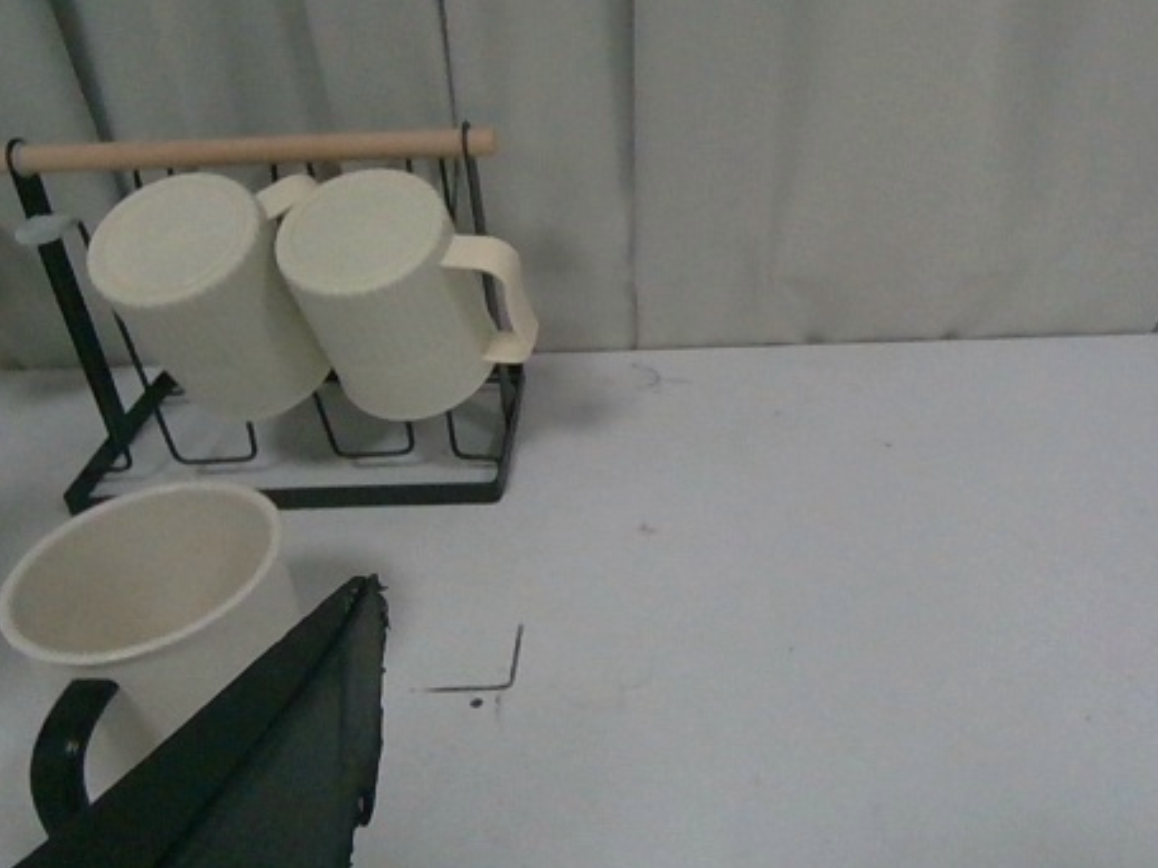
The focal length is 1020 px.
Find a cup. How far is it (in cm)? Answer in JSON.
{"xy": [382, 277], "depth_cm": 42.1}
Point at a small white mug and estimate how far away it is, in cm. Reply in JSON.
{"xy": [156, 595], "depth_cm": 39.7}
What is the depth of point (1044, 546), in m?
0.490
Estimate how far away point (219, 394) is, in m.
0.464
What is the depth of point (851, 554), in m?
0.486
